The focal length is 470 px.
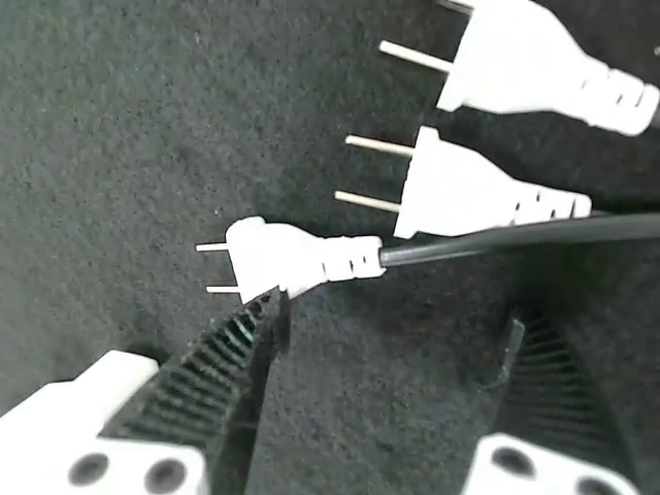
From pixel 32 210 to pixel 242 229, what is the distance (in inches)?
3.42

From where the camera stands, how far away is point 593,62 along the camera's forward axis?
3.51 inches

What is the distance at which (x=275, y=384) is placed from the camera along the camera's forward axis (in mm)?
151

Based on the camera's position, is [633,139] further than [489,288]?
No

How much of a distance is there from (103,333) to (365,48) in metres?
0.14

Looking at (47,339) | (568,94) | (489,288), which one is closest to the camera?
(568,94)

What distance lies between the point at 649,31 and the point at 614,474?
0.08 meters

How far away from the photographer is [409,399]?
134 mm

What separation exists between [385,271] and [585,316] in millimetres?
47

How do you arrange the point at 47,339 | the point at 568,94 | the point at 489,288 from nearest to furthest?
the point at 568,94, the point at 489,288, the point at 47,339

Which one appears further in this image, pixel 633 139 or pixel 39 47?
pixel 39 47

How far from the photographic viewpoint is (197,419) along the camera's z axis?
0.09m

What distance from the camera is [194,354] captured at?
0.10 m

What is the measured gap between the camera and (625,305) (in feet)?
0.34

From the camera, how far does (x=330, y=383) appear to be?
0.467ft

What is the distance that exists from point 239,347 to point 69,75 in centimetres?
9.7

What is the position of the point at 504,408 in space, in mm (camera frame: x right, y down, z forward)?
(33, 30, 85)

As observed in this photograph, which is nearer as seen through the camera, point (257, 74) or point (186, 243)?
point (257, 74)

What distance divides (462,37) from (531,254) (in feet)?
0.17

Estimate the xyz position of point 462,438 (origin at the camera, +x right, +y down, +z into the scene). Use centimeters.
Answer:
(3.9, 5.5, 13.2)

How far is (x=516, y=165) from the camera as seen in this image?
0.10m

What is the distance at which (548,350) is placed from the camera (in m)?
0.10

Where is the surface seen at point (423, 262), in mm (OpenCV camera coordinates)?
(25, 5, 118)
